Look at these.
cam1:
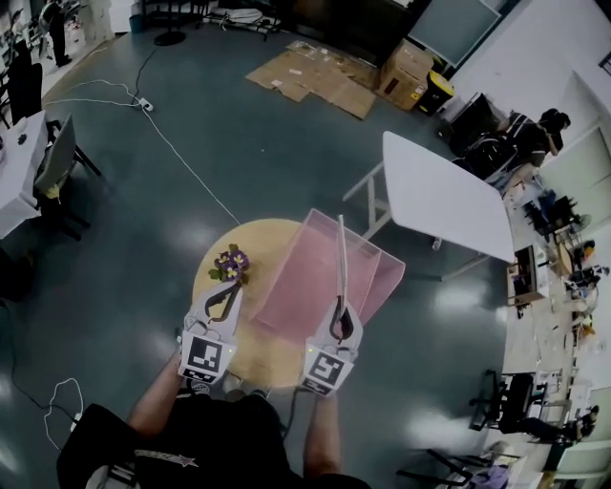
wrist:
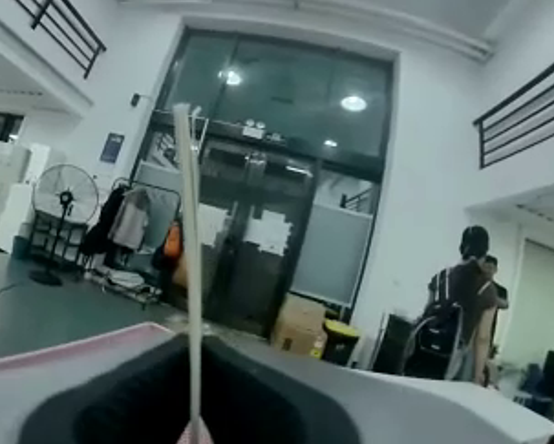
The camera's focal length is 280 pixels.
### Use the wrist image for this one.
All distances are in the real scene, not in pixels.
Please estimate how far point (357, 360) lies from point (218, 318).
1.92m

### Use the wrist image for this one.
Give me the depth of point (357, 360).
3.47m

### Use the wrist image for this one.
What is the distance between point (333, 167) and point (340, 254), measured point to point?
1.23m

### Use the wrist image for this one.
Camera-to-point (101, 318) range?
2.35m

